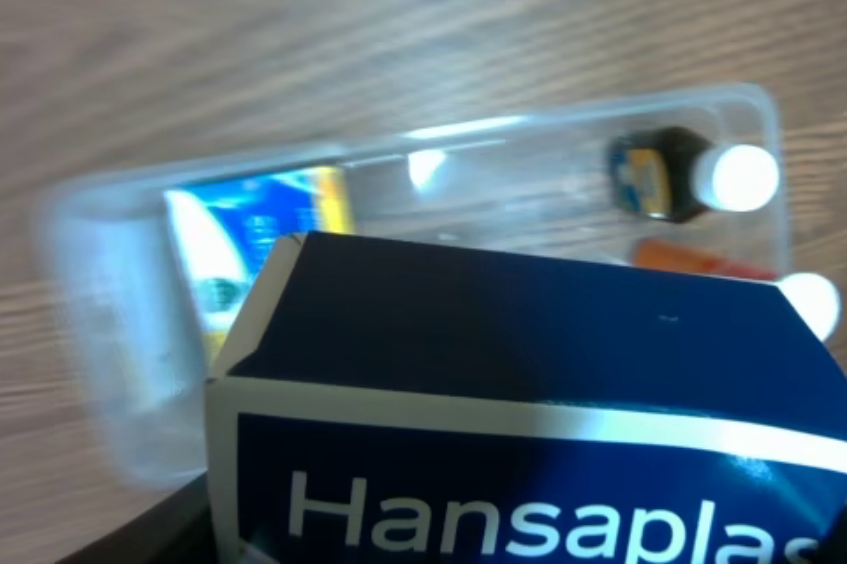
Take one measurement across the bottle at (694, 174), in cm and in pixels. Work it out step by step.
Physical size ≈ 4.2 cm
Endpoints: (694, 133), (694, 215)
Size in pixels = 215 − 133 = 82 px
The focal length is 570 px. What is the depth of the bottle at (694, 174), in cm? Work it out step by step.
Depth = focal length × physical size ÷ size in pixels = 570 × 4.2 ÷ 82 = 29.2 cm
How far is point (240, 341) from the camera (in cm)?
5.9
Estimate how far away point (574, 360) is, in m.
0.064
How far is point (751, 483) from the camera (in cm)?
6.1
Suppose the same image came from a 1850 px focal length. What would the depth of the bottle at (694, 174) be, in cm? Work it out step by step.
Depth = focal length × physical size ÷ size in pixels = 1850 × 4.2 ÷ 82 = 94.8 cm
